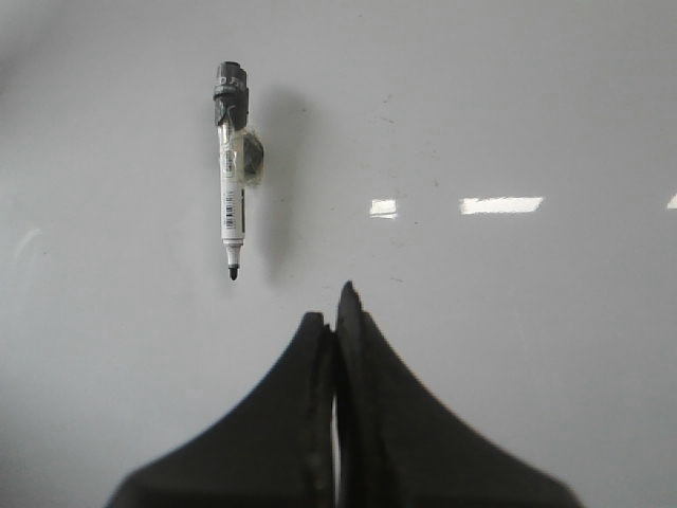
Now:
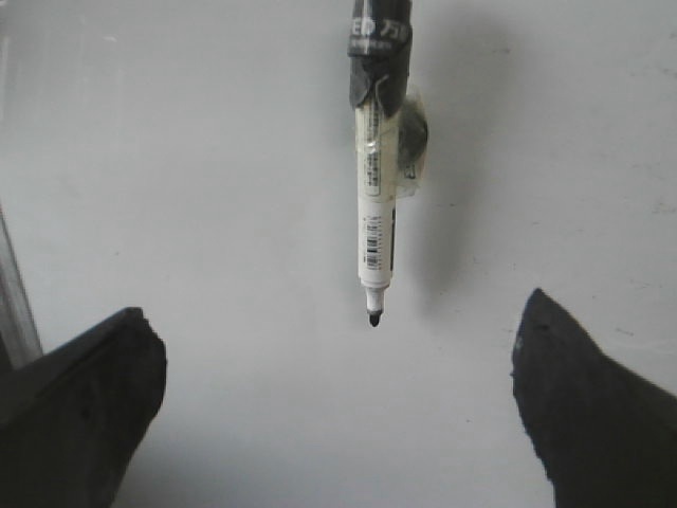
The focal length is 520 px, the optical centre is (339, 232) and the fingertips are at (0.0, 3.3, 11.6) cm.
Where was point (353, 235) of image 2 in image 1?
[217, 224]
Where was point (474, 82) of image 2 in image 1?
[288, 127]
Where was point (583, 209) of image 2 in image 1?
[357, 198]
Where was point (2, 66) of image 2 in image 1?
out of view
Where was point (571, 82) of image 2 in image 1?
[340, 126]
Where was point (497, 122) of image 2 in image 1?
[304, 149]
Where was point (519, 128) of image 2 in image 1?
[316, 153]
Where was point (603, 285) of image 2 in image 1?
[378, 247]
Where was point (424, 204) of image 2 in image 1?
[265, 201]
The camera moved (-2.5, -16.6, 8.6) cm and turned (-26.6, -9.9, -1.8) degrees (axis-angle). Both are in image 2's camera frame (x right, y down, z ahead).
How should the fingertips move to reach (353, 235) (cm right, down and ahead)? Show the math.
Same point in image 1: (217, 224)
Lens distortion: small
With the camera's turn undone = (217, 224) rotated by (26.6, 9.9, 1.8) degrees = (306, -38)
Shift in y = -38 - 235 = -273 px
Pixels from centre = -38 - 232 = -270 px
Depth = (focal length × move down - pixels from centre × move ahead) / shift = (520 × (-16.6) - (-270) × 8.6) / (-273) = (-8632 - (-2322)) / (-273) = -6310 / (-273) = 23.1 cm
Right of the camera = (x - centre x) × depth / focal length = (353 - 339) × 23.1 / 520 = 0.6 cm
Down from the camera = (y - centre y) × depth / focal length = (235 - 232) × 23.1 / 520 = 0.1 cm
Offset = (right, down, depth) - fingertips = (0.6, 0.1, 23.1) - (0.0, 3.3, 11.6) = (0.6, -3.2, 11.5) cm
Between the fingers? no
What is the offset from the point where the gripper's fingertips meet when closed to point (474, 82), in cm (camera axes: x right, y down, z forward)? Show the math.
Same point in image 1: (288, 127)
Lens distortion: small
With the camera's turn undone = (288, 127) rotated by (26.6, 9.9, 1.8) degrees = (387, -175)
Shift in y = -175 - 82 = -257 px
Pixels from centre = -175 - 232 = -407 px
Depth = (focal length × move down - pixels from centre × move ahead) / shift = (520 × (-16.6) - (-407) × 8.6) / (-257) = (-8632 - (-3500.2)) / (-257) = -5131.8 / (-257) = 20.0 cm
Right of the camera = (x - centre x) × depth / focal length = (474 - 339) × 20.0 / 520 = 5.2 cm
Down from the camera = (y - centre y) × depth / focal length = (82 - 232) × 20.0 / 520 = -5.8 cm
Offset = (right, down, depth) - fingertips = (5.2, -5.8, 20.0) - (0.0, 3.3, 11.6) = (5.2, -9.1, 8.4) cm
Between the fingers? no
